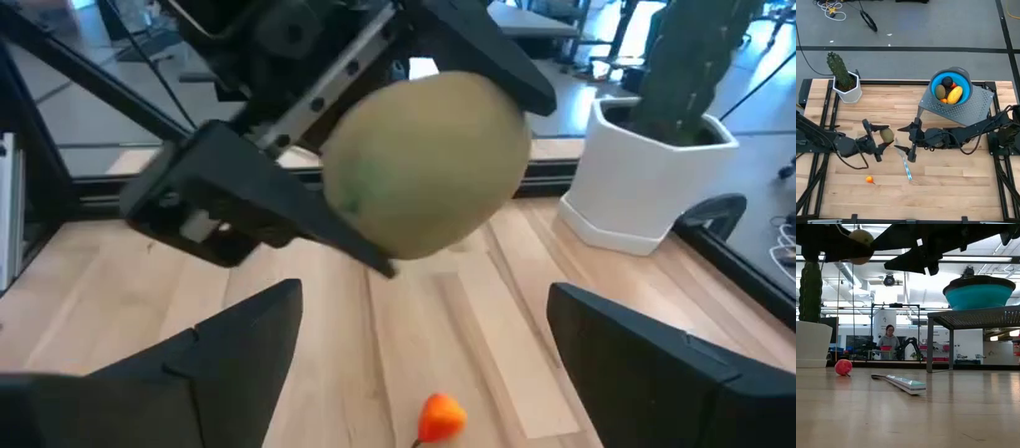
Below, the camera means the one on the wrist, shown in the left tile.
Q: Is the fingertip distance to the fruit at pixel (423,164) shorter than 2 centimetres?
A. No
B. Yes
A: A.
